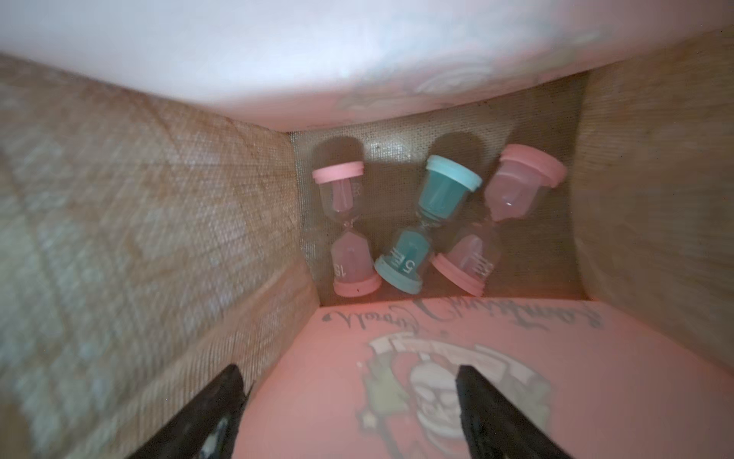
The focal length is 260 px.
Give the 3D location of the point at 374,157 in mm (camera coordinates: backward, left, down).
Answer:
(-228, -17, -60)

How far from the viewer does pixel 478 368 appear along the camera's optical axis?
5.98 inches

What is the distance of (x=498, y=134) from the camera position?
20.3cm

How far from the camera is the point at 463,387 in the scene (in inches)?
3.54

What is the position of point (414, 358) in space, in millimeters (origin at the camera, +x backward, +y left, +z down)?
(-164, -38, 77)

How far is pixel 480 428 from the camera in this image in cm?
8.0

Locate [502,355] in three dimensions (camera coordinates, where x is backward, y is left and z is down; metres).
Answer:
(-0.158, -0.091, 0.072)

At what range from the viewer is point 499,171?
19.5 cm

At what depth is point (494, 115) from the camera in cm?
20.2

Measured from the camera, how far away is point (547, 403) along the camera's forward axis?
0.13m

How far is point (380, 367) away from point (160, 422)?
11.1cm

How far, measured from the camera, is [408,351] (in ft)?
0.56

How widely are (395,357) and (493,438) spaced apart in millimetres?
99

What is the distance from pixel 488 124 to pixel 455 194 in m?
0.06

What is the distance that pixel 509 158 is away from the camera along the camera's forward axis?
188 mm

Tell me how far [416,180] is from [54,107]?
20.5cm
